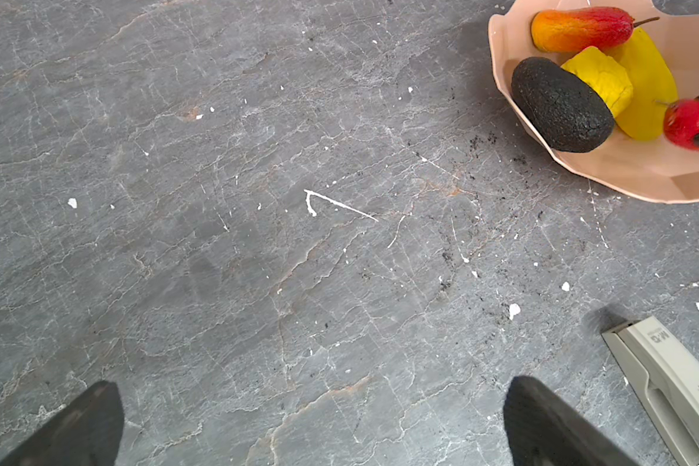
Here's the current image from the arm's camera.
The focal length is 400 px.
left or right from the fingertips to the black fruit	right
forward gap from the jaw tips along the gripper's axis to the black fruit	26.0 cm
